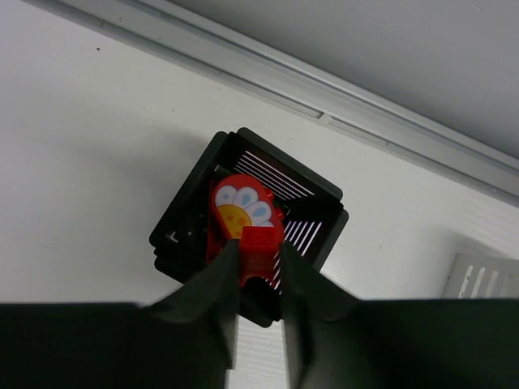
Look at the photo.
If the robot grabbed at the view's centre and missed the black bin at pixel column 180, row 203, on which side of the black bin at pixel column 180, row 203 did that attempt land, left or right? right
Hooking the black bin at pixel column 180, row 203 and towing it rightward across the picture would take it which way, away from the centre or toward the centre? toward the centre
